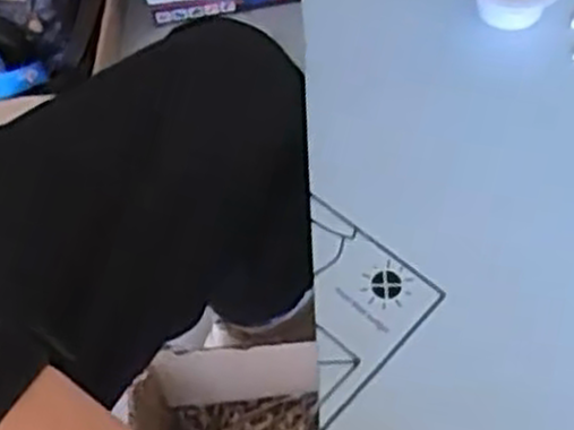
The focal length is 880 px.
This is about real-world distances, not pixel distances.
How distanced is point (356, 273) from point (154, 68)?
0.19 m

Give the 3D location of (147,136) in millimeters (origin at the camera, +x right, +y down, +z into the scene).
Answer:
(-90, -51, 568)

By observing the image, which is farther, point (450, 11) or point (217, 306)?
point (217, 306)

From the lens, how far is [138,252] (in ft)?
2.05

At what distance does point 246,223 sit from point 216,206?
2.3 cm

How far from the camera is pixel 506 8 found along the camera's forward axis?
1.481 ft

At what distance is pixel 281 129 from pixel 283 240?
96 millimetres

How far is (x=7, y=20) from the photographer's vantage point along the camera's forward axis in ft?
3.28

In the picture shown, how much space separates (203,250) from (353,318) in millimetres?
238

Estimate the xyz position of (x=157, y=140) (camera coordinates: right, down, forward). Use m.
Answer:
(-0.083, -0.048, 0.568)

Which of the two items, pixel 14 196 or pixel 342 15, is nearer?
pixel 342 15

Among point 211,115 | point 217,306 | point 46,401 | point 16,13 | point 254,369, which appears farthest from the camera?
point 16,13

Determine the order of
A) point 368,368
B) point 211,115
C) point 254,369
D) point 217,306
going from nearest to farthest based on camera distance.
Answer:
point 368,368 → point 211,115 → point 217,306 → point 254,369

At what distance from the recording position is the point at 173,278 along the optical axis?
0.63m

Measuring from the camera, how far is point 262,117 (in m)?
0.54

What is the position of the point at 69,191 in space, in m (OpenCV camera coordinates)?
(-0.150, -0.016, 0.608)

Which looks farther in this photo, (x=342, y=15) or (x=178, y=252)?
(x=178, y=252)

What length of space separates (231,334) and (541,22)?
0.43m

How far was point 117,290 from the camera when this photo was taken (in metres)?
0.64

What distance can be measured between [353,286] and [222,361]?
1.188 ft

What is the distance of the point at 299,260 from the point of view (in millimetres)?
619

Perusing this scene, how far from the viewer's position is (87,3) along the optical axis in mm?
1005

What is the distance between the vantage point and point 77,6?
1009 millimetres
